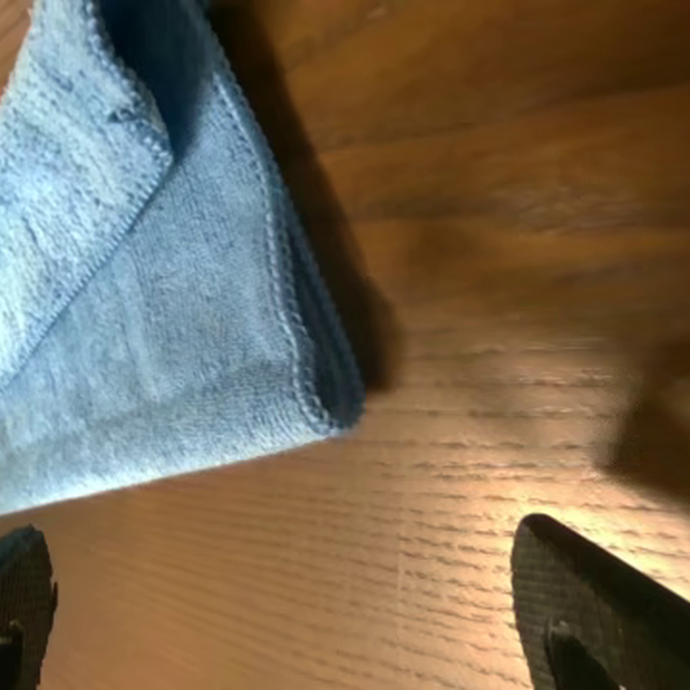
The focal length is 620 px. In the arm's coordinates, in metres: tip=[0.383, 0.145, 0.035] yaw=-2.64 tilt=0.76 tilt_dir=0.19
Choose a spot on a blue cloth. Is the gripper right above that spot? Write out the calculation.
Blue cloth: at (117, 338)
Spot straight below the gripper: (425, 472)
Offset right in the picture ≈ -0.099 m
Offset up in the picture ≈ 0.015 m
Picture right, in the arm's axes = (cos(yaw), sin(yaw)) = (cos(-2.64), sin(-2.64)) = (-0.877, -0.481)
Picture up, in the arm's axes = (-sin(yaw), cos(yaw)) = (0.481, -0.877)
Move = offset right * picture right + offset up * picture up = -0.099 * (-0.877, -0.481) + 0.015 * (0.481, -0.877) = (0.094, 0.034) m
Goal = tip + move = (0.383, 0.145) + (0.094, 0.034) = (0.477, 0.179) m
Length of the move = sqrt(0.094^2 + 0.034^2) = 0.100 m
Lined up (within 0.02 m)? 0.100 >= 0.02, so no
